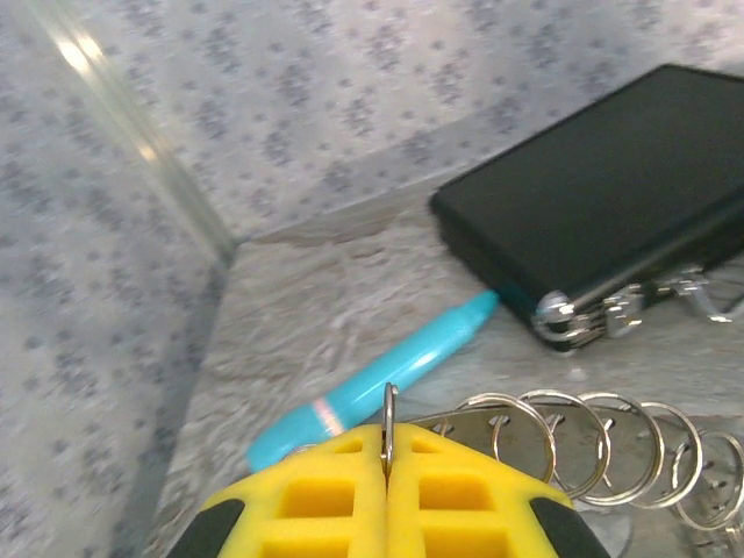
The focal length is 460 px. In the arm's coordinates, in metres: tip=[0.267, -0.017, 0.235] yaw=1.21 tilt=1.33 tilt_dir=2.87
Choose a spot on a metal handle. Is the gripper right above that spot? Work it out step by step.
Metal handle: at (688, 284)
Going straight down, the gripper lands: below the picture
Gap right in the picture ≈ 0.160 m
Gap up in the picture ≈ 0.192 m
Picture right, in the arm's axes = (cos(yaw), sin(yaw)) = (cos(1.21), sin(1.21)) = (0.353, 0.936)
Picture up, in the arm's axes = (-sin(yaw), cos(yaw)) = (-0.936, 0.353)
Move = gap right * picture right + gap up * picture up = 0.160 * (0.353, 0.936) + 0.192 * (-0.936, 0.353) = (-0.123, 0.218) m
Goal = tip + move = (0.267, -0.017) + (-0.123, 0.218) = (0.144, 0.201) m
Length of the move = sqrt((-0.123)^2 + 0.218^2) = 0.250 m
Lined up (within 0.02 m)? 0.250 >= 0.02, so no
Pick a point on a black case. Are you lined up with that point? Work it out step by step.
Black case: at (582, 223)
Going straight down, the gripper lands: below the picture
Gap right in the picture ≈ 0.107 m
Gap up in the picture ≈ 0.243 m
Picture right, in the arm's axes = (cos(yaw), sin(yaw)) = (cos(1.21), sin(1.21)) = (0.353, 0.936)
Picture up, in the arm's axes = (-sin(yaw), cos(yaw)) = (-0.936, 0.353)
Move = gap right * picture right + gap up * picture up = 0.107 * (0.353, 0.936) + 0.243 * (-0.936, 0.353) = (-0.190, 0.186) m
Goal = tip + move = (0.267, -0.017) + (-0.190, 0.186) = (0.077, 0.169) m
Length of the move = sqrt((-0.190)^2 + 0.186^2) = 0.266 m
Lined up (within 0.02 m)? 0.266 >= 0.02, so no
